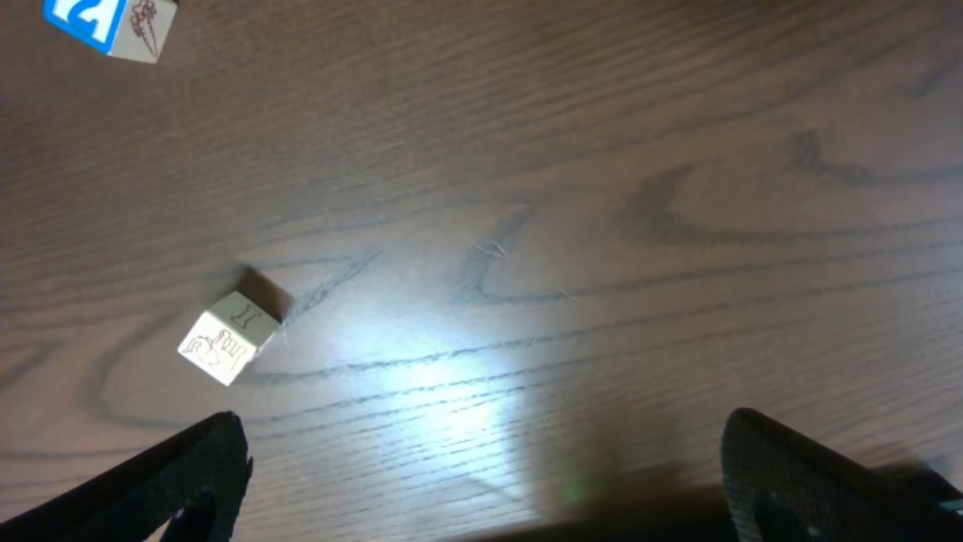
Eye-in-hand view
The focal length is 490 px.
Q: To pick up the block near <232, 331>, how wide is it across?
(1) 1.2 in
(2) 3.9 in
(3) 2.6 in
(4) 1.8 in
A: (1)
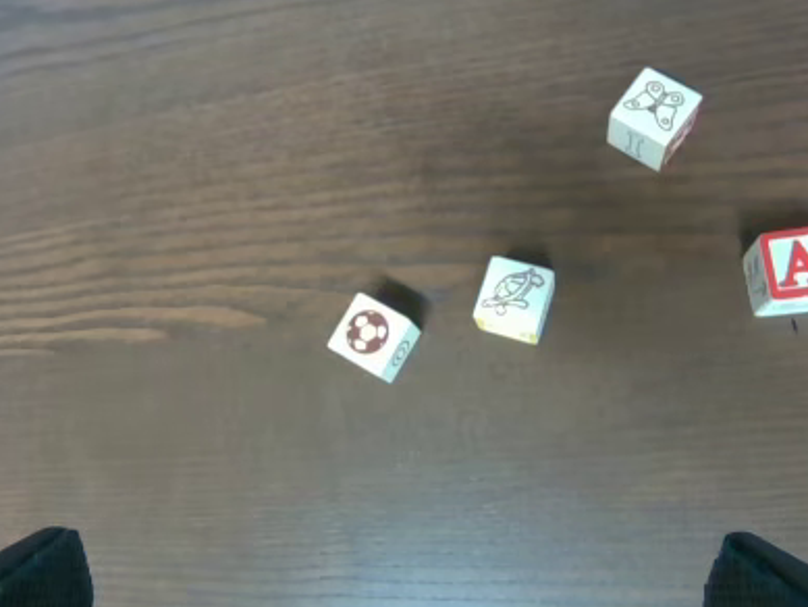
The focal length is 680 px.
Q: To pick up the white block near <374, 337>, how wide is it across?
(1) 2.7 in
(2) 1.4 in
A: (2)
